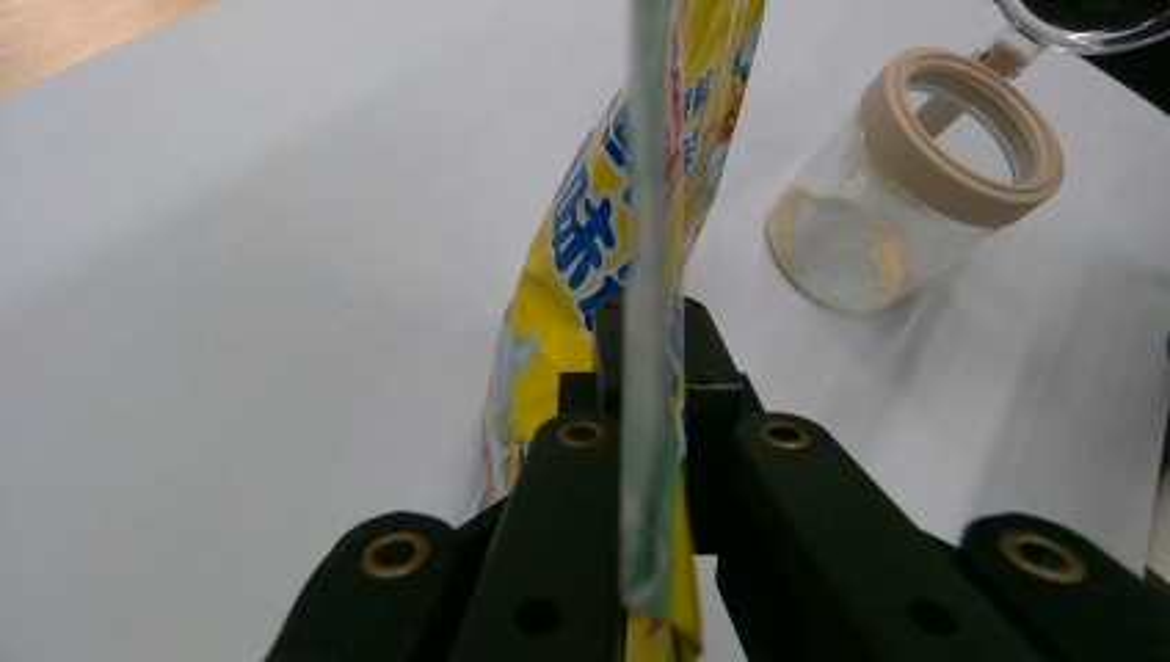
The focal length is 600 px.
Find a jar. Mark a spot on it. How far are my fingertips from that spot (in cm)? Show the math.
Where the fingertips would meet: at (638, 342), depth: about 11.2 cm
Jar: at (892, 202), depth: about 23.2 cm
Forward = object depth - fingertip depth = 23.2 - 11.2 = 12.0 cm
Right of the fingertips: about 11.0 cm
Down from the fingertips: about -5.2 cm
Distance = sqrt(forward^2 + right^2 + down^2) = sqrt(12.0^2 + 11.0^2 + (-5.2)^2) = 17.1 cm
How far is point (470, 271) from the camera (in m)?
0.255
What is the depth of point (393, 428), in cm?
21.9
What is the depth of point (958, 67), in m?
0.247
